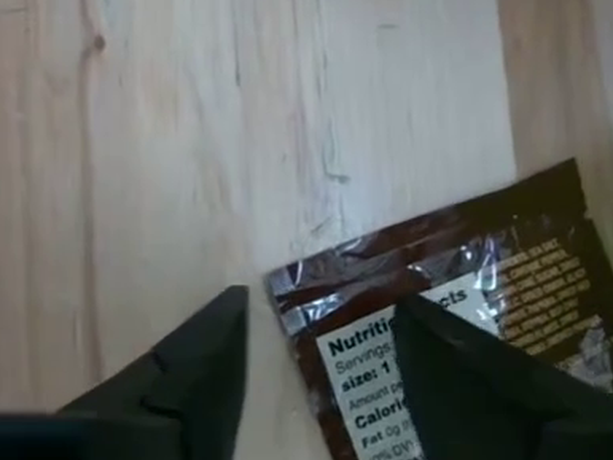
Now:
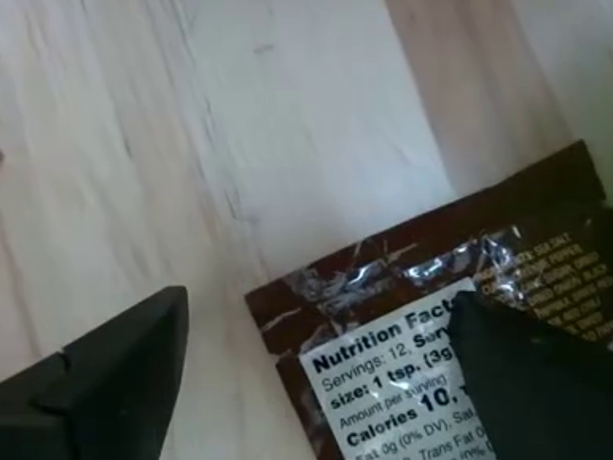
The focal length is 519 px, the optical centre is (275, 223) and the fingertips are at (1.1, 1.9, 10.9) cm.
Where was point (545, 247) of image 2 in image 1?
[538, 250]
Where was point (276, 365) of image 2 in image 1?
[294, 345]
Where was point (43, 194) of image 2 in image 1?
[136, 95]
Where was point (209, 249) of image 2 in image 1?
[294, 195]
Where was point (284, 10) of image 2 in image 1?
[414, 0]
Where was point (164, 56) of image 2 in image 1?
out of view
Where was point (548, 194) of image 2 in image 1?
[550, 205]
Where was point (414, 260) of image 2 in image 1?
[426, 253]
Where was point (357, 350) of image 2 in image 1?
[369, 335]
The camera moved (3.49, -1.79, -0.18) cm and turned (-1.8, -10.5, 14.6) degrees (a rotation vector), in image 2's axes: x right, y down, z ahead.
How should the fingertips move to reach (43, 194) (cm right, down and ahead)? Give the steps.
Match in image 1: (136, 95)
Lens distortion: small
With the camera's turn undone = (136, 95) rotated by (1.8, 10.5, -14.6) degrees = (204, 109)
Parallax in x = 204 - 43 = 161 px
Pixels from centre = 204 - 275 = -71 px
Depth = (focal length * move right - pixels from centre * move ahead) / parallax = (519 * 3.49 - (-71) * (-0.18)) / 161 = (1811.31 - 12.78) / 161 = 1798.53 / 161 = 11.2 cm
Right of the camera = (x - centre x) * depth / focal length = (43 - 275) * 11.2 / 519 = -5.0 cm
Down from the camera = (y - centre y) * depth / focal length = (194 - 223) * 11.2 / 519 = -0.6 cm
Offset = (right, down, depth) - fingertips = (-5.0, -0.6, 11.2) - (1.1, 1.9, 10.9) = (-6.1, -2.5, 0.3) cm
Between the fingers? no
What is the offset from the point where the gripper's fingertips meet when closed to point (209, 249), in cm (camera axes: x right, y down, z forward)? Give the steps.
Match in image 1: (294, 195)
Lens distortion: small
With the camera's turn undone = (294, 195) rotated by (1.8, 10.5, -14.6) degrees = (380, 162)
Parallax in x = 380 - 209 = 171 px
Pixels from centre = 380 - 275 = 105 px
Depth = (focal length * move right - pixels from centre * move ahead) / parallax = (519 * 3.49 - 105 * (-0.18)) / 171 = (1811.31 - (-18.9)) / 171 = 1830.21 / 171 = 10.7 cm
Right of the camera = (x - centre x) * depth / focal length = (209 - 275) * 10.7 / 519 = -1.4 cm
Down from the camera = (y - centre y) * depth / focal length = (249 - 223) * 10.7 / 519 = 0.5 cm
Offset = (right, down, depth) - fingertips = (-1.4, 0.5, 10.7) - (1.1, 1.9, 10.9) = (-2.5, -1.4, -0.2) cm
Between the fingers? maybe
